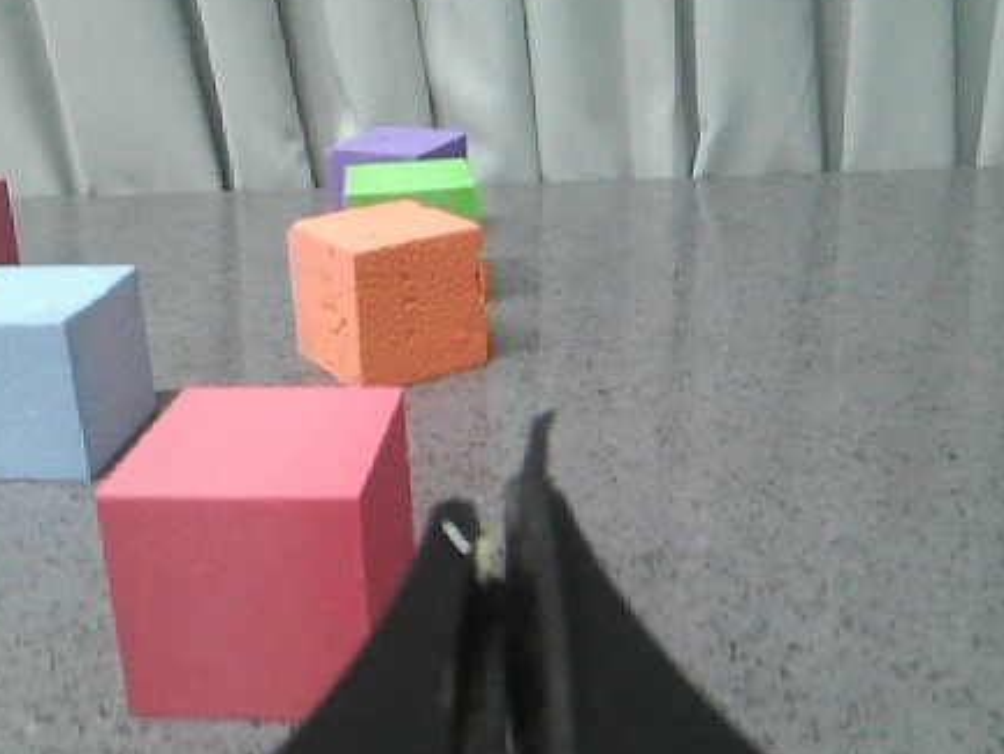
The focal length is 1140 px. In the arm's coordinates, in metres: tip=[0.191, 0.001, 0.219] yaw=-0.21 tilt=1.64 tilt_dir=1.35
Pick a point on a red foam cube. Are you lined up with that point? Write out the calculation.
Red foam cube: pixel (258, 525)
Where the gripper would land if lowered straight down: below the picture
Error right in the picture ≈ -0.060 m
Error up in the picture ≈ 0.128 m
Picture right, in the arm's axes = (cos(yaw), sin(yaw)) = (cos(-0.21), sin(-0.21)) = (0.978, -0.208)
Picture up, in the arm's axes = (-sin(yaw), cos(yaw)) = (0.208, 0.978)
Move = error right × picture right + error up × picture up = -0.060 × (0.978, -0.208) + 0.128 × (0.208, 0.978) = (-0.032, 0.138) m
Target = tip + move = (0.191, 0.001) + (-0.032, 0.138) = (0.159, 0.139) m
Length of the move = √((-0.032)² + 0.138²) = 0.142 m
Lined up (within 0.02 m)? 0.142 ≥ 0.02, so no
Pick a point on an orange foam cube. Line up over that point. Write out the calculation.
Orange foam cube: pixel (390, 274)
Where the gripper would land if lowered straight down: below the picture
Error right in the picture ≈ -0.046 m
Error up in the picture ≈ 0.323 m
Picture right, in the arm's axes = (cos(yaw), sin(yaw)) = (cos(-0.21), sin(-0.21)) = (0.978, -0.208)
Picture up, in the arm's axes = (-sin(yaw), cos(yaw)) = (0.208, 0.978)
Move = error right × picture right + error up × picture up = -0.046 × (0.978, -0.208) + 0.323 × (0.208, 0.978) = (0.022, 0.325) m
Target = tip + move = (0.191, 0.001) + (0.022, 0.325) = (0.213, 0.326) m
Length of the move = √(0.022² + 0.325²) = 0.326 m
Already lined up (within 0.02 m)? 0.326 ≥ 0.02, so no
